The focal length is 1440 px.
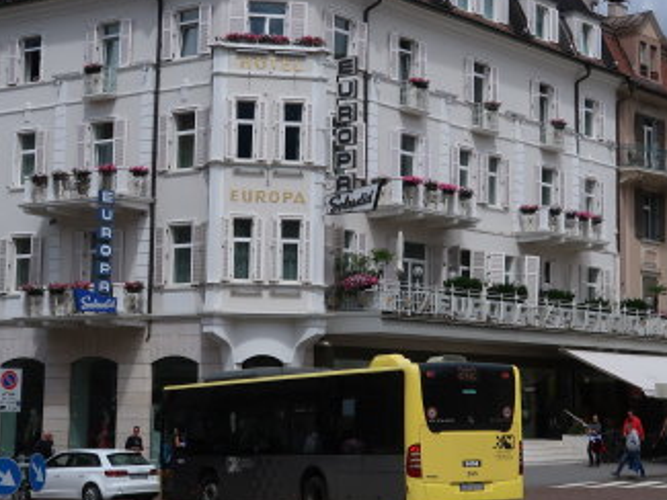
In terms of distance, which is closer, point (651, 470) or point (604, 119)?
point (651, 470)

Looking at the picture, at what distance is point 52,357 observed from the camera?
146 feet

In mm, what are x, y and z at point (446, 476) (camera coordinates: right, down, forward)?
(1917, 3847, 24494)

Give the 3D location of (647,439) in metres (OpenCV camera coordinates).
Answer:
(11.35, 6.88, 51.69)

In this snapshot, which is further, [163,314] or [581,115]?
[581,115]

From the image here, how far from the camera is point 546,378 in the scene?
4905cm

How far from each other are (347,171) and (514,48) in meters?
10.8

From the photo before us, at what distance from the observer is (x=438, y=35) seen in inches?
1808

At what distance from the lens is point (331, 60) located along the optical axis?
41.8 m

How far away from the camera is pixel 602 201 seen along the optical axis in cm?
5216

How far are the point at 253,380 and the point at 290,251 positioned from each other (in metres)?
12.6

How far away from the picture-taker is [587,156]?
2030 inches

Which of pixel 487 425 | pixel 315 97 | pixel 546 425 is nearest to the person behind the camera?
pixel 487 425

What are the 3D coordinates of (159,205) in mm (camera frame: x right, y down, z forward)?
(-5045, -1288, 42363)

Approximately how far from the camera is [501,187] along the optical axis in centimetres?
4783

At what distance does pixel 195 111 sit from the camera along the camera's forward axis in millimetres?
41837

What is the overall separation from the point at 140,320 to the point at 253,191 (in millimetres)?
5062

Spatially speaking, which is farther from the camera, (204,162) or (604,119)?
(604,119)

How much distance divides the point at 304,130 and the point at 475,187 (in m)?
7.89

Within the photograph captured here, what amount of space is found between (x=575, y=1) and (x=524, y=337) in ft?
48.6

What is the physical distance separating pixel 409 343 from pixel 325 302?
368cm

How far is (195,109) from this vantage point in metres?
41.8

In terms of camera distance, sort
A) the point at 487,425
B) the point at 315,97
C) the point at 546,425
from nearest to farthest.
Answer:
the point at 487,425 → the point at 315,97 → the point at 546,425
